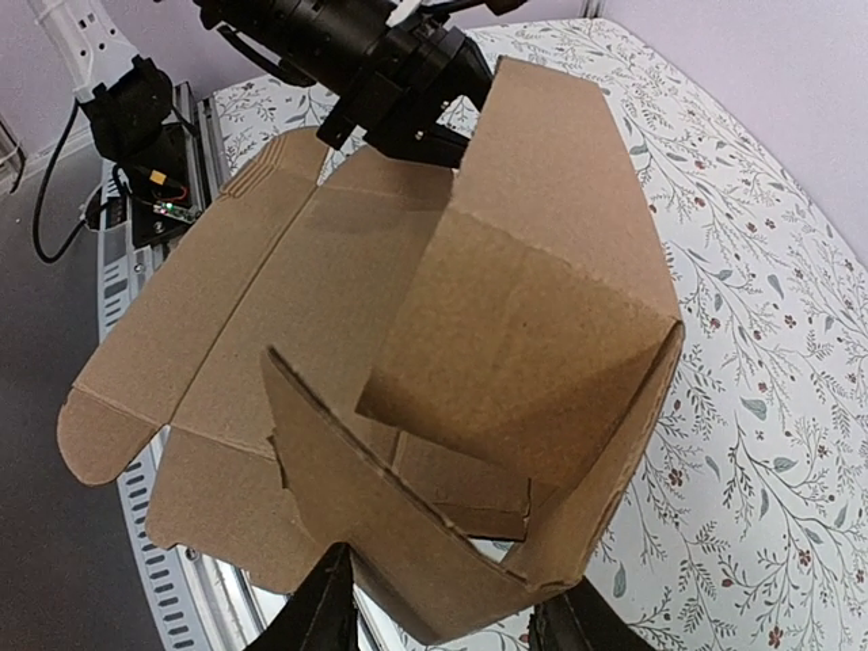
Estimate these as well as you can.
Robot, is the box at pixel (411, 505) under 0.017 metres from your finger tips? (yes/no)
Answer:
No
